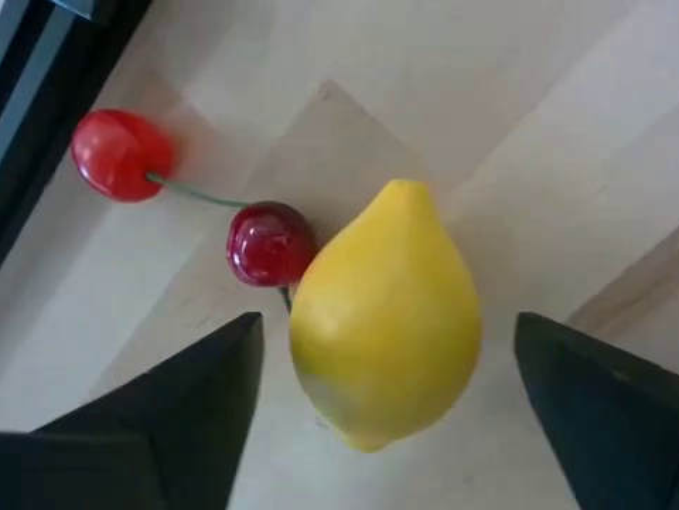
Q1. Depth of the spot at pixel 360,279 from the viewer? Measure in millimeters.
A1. About 87 mm.

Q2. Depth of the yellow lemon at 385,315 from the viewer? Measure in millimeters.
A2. About 85 mm.

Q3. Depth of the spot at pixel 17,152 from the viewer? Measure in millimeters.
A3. About 133 mm.

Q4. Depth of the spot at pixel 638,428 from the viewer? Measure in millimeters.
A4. About 67 mm.

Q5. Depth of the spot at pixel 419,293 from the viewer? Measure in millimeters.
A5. About 86 mm.

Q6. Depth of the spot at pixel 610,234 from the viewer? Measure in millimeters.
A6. About 107 mm.

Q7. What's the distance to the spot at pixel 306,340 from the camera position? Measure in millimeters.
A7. About 92 mm.

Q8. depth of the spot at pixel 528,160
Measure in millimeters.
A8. About 109 mm.

